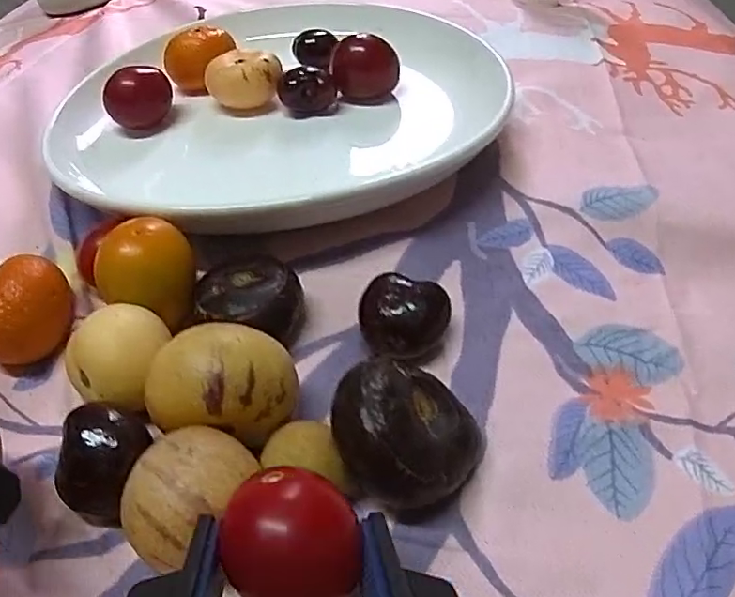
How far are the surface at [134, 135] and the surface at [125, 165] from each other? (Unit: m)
0.033
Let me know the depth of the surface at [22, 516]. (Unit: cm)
15.6
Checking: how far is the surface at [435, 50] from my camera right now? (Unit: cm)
34.2
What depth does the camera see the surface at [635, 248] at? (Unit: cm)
24.0
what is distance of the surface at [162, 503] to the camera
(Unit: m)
0.127
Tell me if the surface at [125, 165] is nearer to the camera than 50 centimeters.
Yes
